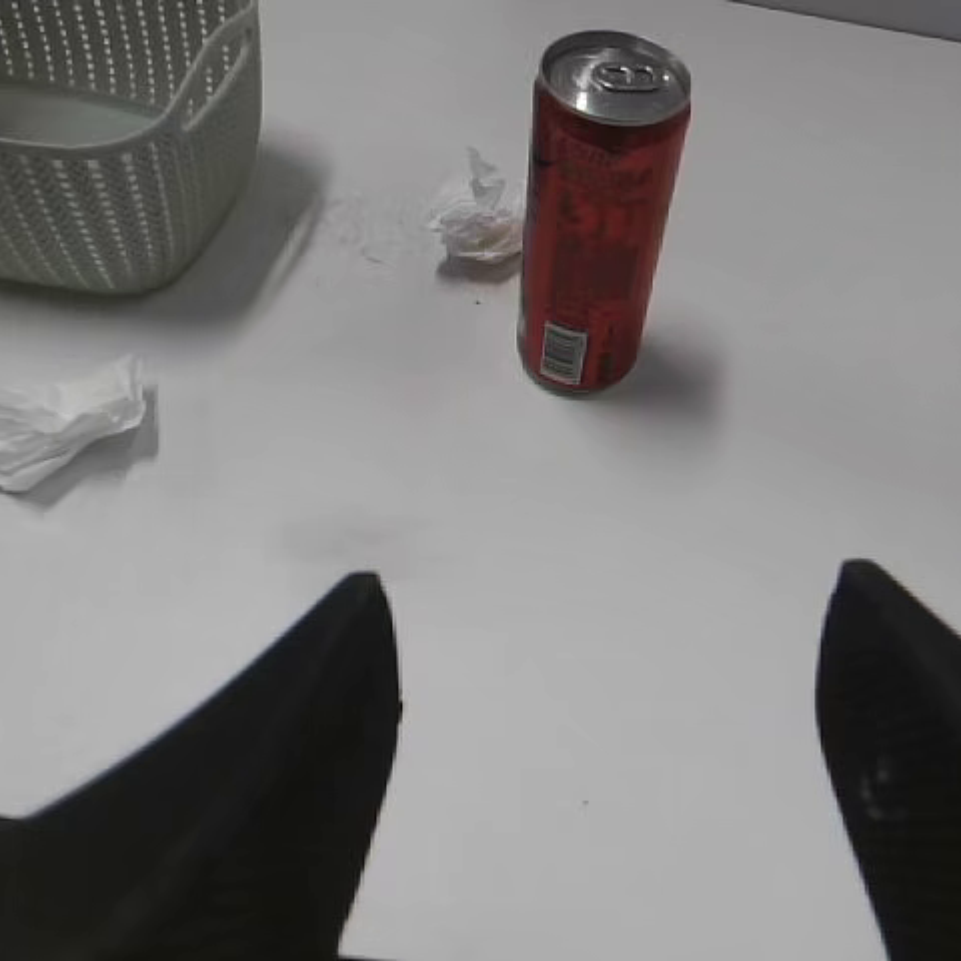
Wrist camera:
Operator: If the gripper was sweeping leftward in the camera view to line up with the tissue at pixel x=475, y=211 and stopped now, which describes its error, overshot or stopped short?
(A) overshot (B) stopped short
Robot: (B) stopped short
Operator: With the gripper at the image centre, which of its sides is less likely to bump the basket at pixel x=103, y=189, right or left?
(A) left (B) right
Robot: (B) right
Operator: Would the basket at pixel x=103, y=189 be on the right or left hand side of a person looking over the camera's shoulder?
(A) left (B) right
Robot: (A) left
